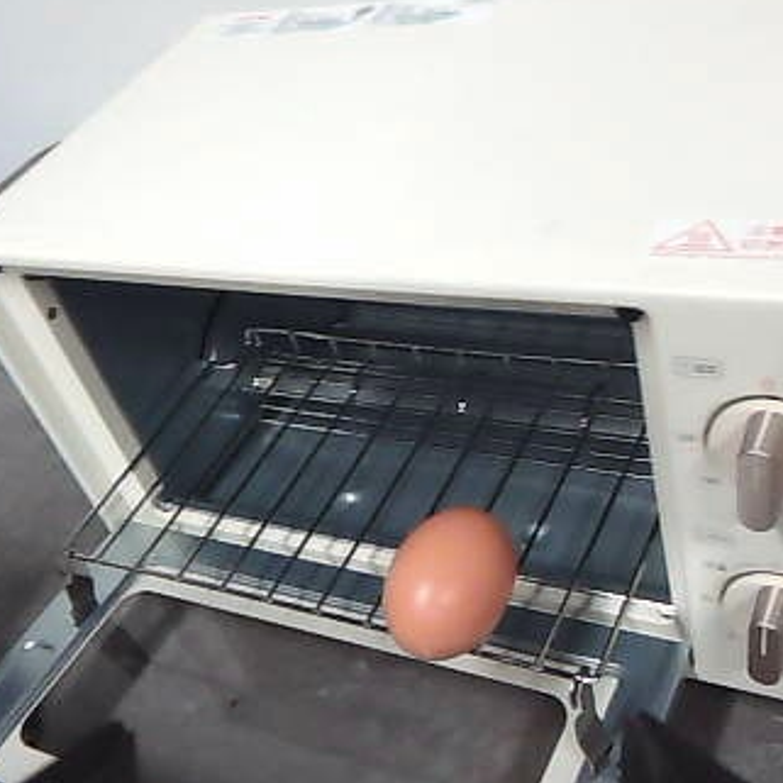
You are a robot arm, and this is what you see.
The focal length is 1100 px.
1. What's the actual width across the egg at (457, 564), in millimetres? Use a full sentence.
The egg at (457, 564) measures 41 mm across.
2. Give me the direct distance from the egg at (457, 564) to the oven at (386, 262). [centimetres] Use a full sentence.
The real-world distance between the egg at (457, 564) and the oven at (386, 262) is approximately 10.4 cm.
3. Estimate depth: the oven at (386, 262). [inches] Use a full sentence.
In camera coordinates, the oven at (386, 262) has a depth of 13.5 in.
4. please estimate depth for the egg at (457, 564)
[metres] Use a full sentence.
Relative to the camera, the egg at (457, 564) sits at a depth of 0.374 m.
